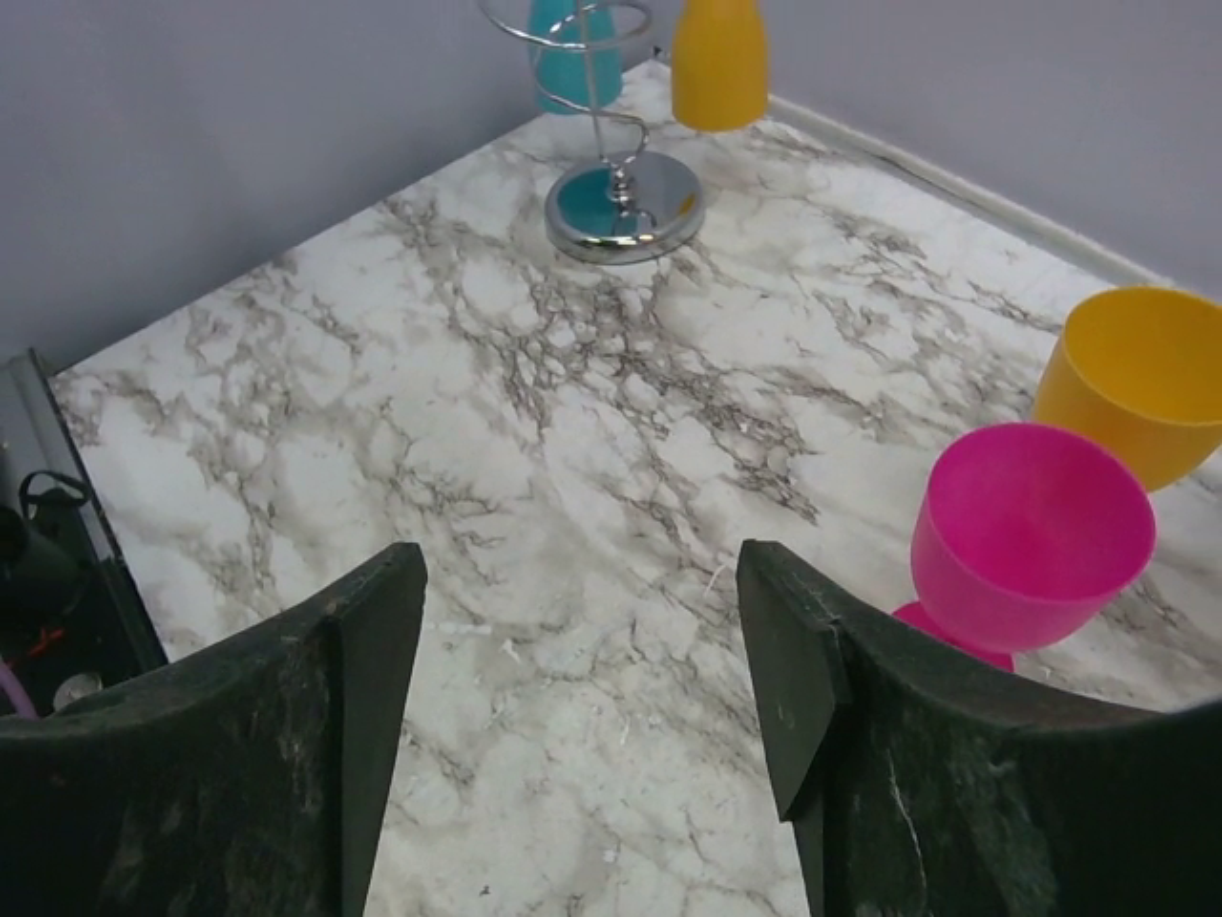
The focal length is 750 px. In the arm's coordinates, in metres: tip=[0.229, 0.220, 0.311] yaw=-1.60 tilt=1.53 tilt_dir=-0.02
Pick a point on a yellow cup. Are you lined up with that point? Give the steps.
Yellow cup: pixel (1131, 381)
Going straight down, the gripper lands at: (661, 848)
Offset right in the picture: about 0.247 m
Offset up in the picture: about 0.175 m
Picture right, in the arm's axes = (cos(yaw), sin(yaw)) = (cos(-1.60), sin(-1.60)) = (-0.029, -1.000)
Picture up, in the arm's axes = (-sin(yaw), cos(yaw)) = (1.000, -0.029)
Move = offset right * picture right + offset up * picture up = 0.247 * (-0.029, -1.000) + 0.175 * (1.000, -0.029) = (0.168, -0.252) m
New position = tip + move = (0.229, 0.220) + (0.168, -0.252) = (0.397, -0.032) m
Length of the move = sqrt(0.168^2 + (-0.252)^2) = 0.303 m
Lined up (within 0.02 m)? 0.303 >= 0.02, so no
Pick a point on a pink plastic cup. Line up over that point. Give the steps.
Pink plastic cup: pixel (1033, 533)
Going straight down, the gripper lands at: (661, 848)
Offset right in the picture: about 0.183 m
Offset up in the picture: about 0.104 m
Picture right, in the arm's axes = (cos(yaw), sin(yaw)) = (cos(-1.60), sin(-1.60)) = (-0.029, -1.000)
Picture up, in the arm's axes = (-sin(yaw), cos(yaw)) = (1.000, -0.029)
Move = offset right * picture right + offset up * picture up = 0.183 * (-0.029, -1.000) + 0.104 * (1.000, -0.029) = (0.099, -0.186) m
New position = tip + move = (0.229, 0.220) + (0.099, -0.186) = (0.328, 0.034) m
Length of the move = sqrt(0.099^2 + (-0.186)^2) = 0.211 m
Lined up before the move (within 0.02 m)? 0.211 >= 0.02, so no
